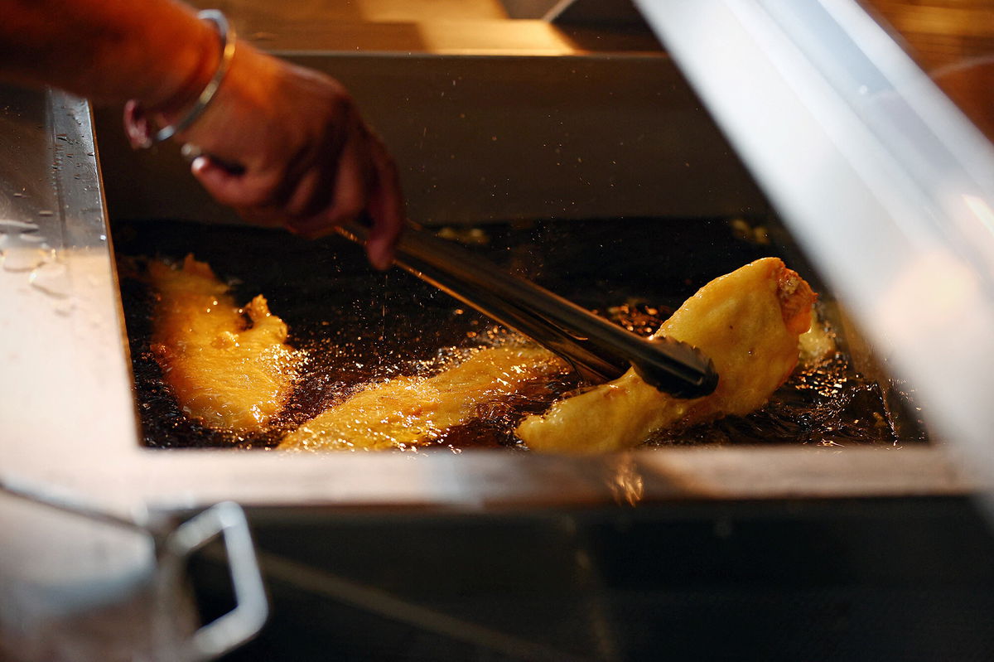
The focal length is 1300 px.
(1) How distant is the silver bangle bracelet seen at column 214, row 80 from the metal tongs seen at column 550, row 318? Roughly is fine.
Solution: It comes to 20 cm.
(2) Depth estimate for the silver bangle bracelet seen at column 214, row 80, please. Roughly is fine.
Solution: It's roughly 56 cm from the lens.
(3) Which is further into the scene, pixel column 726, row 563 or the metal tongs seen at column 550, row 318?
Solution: I think the metal tongs seen at column 550, row 318.
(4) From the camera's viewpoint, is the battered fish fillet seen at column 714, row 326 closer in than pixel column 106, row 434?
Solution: Nope.
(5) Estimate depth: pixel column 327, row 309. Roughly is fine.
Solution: 82 cm or so.
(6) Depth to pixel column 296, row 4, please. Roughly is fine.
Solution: Its depth is about 99 cm.
